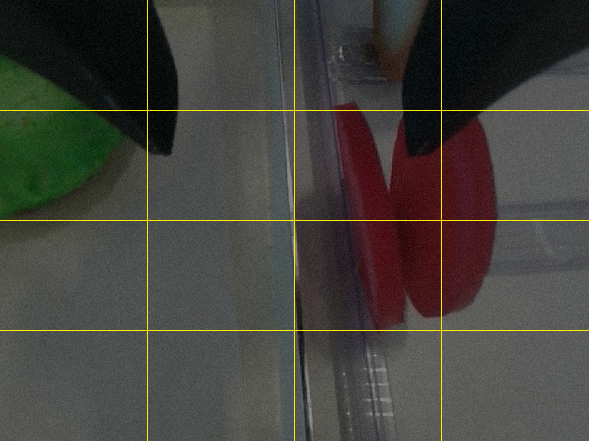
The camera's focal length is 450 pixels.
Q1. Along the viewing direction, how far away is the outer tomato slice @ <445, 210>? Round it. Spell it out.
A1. fourteen centimetres

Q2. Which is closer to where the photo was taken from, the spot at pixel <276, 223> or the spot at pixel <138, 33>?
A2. the spot at pixel <138, 33>

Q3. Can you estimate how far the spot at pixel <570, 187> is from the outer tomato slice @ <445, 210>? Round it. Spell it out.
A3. thirteen centimetres

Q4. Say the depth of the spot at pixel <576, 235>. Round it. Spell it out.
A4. twenty-two centimetres

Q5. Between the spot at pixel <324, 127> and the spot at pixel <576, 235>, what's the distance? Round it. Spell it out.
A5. thirteen centimetres

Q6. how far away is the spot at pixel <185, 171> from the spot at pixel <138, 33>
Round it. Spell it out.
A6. thirteen centimetres

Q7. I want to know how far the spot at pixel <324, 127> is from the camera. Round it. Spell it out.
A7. twenty-four centimetres

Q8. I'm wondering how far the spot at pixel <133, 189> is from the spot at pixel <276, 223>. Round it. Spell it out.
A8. seven centimetres

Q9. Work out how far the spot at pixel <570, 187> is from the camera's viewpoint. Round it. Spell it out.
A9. twenty-three centimetres

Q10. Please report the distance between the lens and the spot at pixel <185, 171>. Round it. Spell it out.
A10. twenty-two centimetres

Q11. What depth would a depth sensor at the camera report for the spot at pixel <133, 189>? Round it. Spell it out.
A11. twenty-two centimetres

